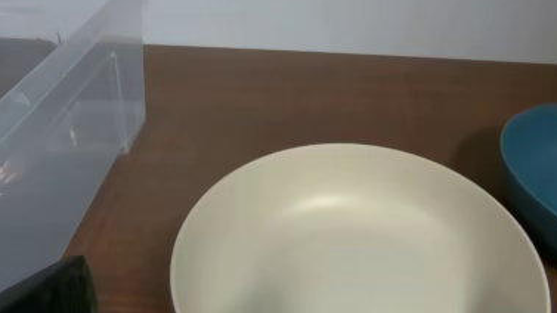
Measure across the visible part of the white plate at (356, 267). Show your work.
Actual size ≈ 19.9 cm
Edge pixels: (172, 259), (538, 259)
Apparent size = 538 − 172 = 366 px
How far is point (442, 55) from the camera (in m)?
0.629
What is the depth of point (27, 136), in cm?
22.7
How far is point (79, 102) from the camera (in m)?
0.288
